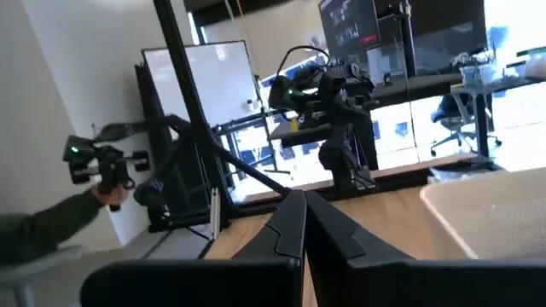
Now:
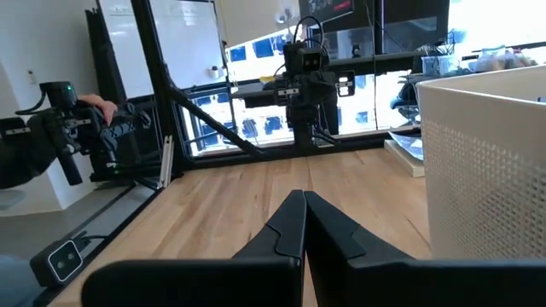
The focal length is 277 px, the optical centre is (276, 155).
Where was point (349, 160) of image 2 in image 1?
[391, 202]
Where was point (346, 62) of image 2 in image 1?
[378, 94]
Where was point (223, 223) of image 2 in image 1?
hidden
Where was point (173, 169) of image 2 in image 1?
[221, 219]
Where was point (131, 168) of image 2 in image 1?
[183, 218]
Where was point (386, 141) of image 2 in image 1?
[428, 179]
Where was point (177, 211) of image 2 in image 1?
hidden
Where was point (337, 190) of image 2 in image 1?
hidden
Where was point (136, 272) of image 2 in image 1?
on the gripper
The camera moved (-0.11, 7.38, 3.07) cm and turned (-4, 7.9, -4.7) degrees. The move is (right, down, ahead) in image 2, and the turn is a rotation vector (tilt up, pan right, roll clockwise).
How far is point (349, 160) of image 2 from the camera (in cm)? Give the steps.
Match in image 1: (391, 202)
Lens distortion: small
With the camera's turn undone = (391, 202) rotated by (4, -7.9, 4.7) degrees = (344, 188)
Parallax in y = 188 - 160 = 28 px
Pixels from centre = 188 - 155 = 33 px
Depth = (focal length * move down - pixels from centre * move ahead) / parallax = (277 * 7.38 - 33 * 3.07) / 28 = (2044.26 - 101.31) / 28 = 1942.95 / 28 = 69.4 cm
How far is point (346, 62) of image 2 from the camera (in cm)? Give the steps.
Match in image 1: (378, 94)
Lens distortion: small
With the camera's turn undone = (378, 94) rotated by (4, -7.9, 4.7) degrees = (343, 83)
Parallax in y = 83 - 62 = 21 px
Pixels from centre = 83 - 155 = -72 px
Depth = (focal length * move down - pixels from centre * move ahead) / parallax = (277 * 7.38 - (-72) * 3.07) / 21 = (2044.26 - (-221.04)) / 21 = 2265.3 / 21 = 107.9 cm
